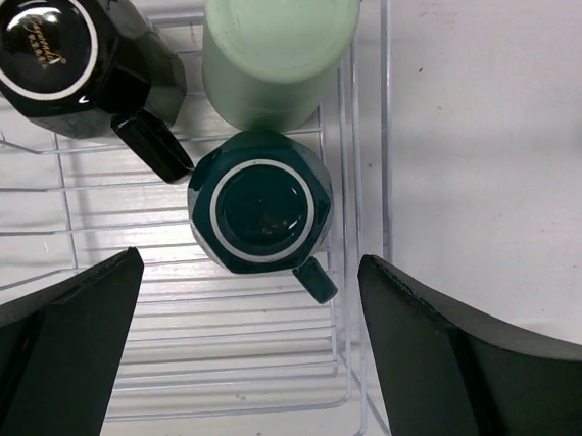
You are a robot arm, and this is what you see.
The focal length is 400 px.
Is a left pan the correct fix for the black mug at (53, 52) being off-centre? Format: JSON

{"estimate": "yes"}

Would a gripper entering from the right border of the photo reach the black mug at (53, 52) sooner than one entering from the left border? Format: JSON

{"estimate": "no"}

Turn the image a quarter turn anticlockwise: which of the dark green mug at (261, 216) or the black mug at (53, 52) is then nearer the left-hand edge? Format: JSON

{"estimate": "the black mug"}

